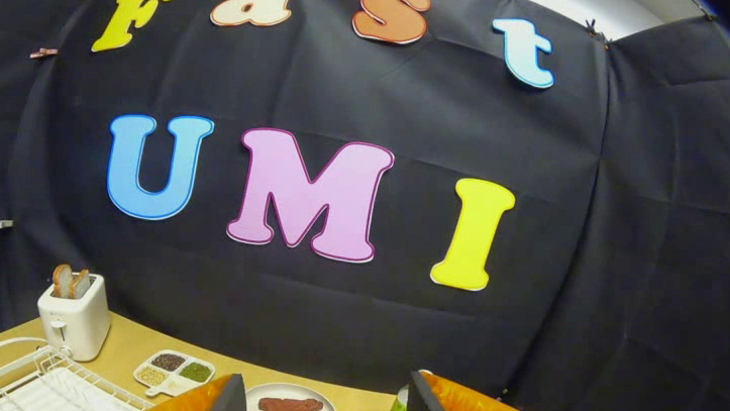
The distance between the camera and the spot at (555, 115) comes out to 77.0 cm.
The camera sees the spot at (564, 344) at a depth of 74.2 cm.
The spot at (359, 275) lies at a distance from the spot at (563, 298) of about 60.0 cm.
